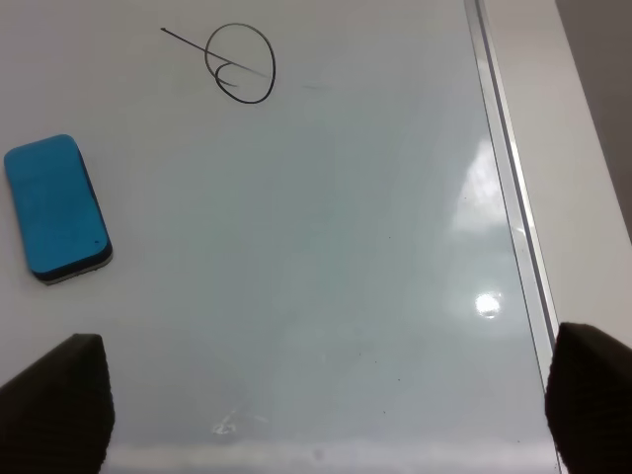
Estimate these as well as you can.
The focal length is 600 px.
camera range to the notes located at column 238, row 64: 516 millimeters
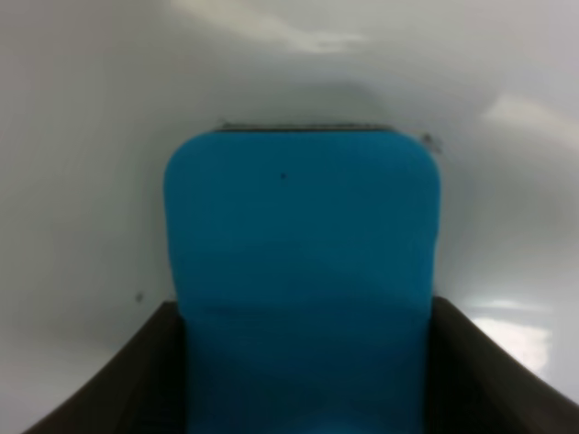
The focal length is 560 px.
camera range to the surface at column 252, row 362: 120 millimeters
